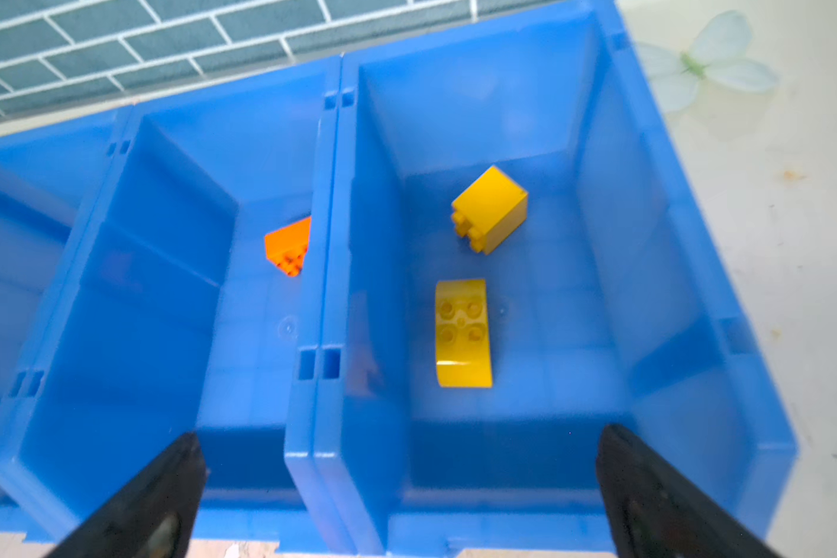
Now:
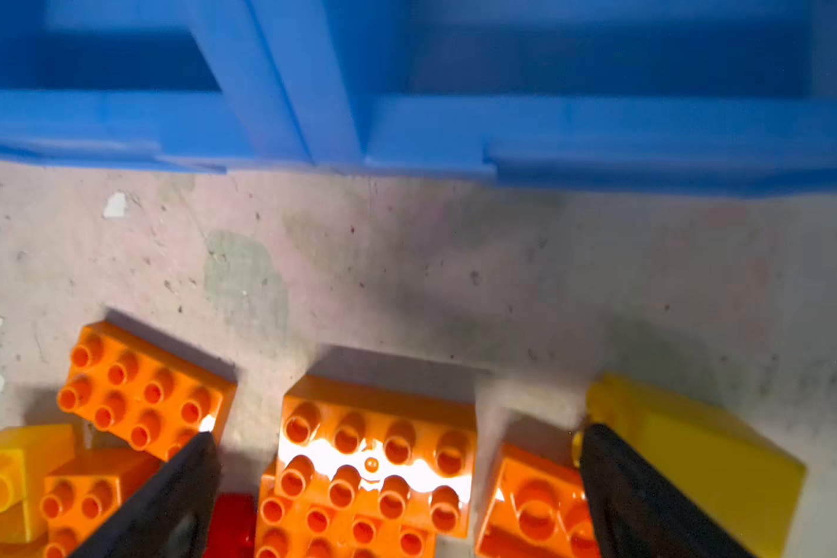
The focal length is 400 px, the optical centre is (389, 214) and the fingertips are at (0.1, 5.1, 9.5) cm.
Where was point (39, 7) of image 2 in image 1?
[195, 414]
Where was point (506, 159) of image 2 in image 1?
[458, 544]
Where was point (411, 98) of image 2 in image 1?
[406, 513]
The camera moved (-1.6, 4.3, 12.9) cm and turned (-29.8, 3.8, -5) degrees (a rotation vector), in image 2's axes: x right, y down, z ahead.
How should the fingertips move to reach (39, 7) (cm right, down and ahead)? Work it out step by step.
In image 1: (195, 414)
Lens distortion: small, but non-square pixels can throw off triangulation
Depth by eye ≈ 16.2 cm
Right of the camera ≈ -14.2 cm
Down from the camera ≈ -7.8 cm
From the fingertips = (right, down, depth) - fingertips = (-14.2, -7.8, 16.2) - (0.1, 5.1, 9.5) = (-14.3, -12.9, 6.7) cm
Between the fingers? no
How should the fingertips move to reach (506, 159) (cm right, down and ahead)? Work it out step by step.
In image 1: (458, 544)
Lens distortion: small, but non-square pixels can throw off triangulation
Depth by eye ≈ 9.0 cm
Right of the camera = (x - centre x) · depth / focal length = (506 - 389) · 9.0 / 400 = 2.6 cm
Down from the camera = (y - centre y) · depth / focal length = (159 - 214) · 9.0 / 400 = -1.2 cm
From the fingertips = (right, down, depth) - fingertips = (2.6, -1.2, 9.0) - (0.1, 5.1, 9.5) = (2.5, -6.3, -0.5) cm
Between the fingers? no
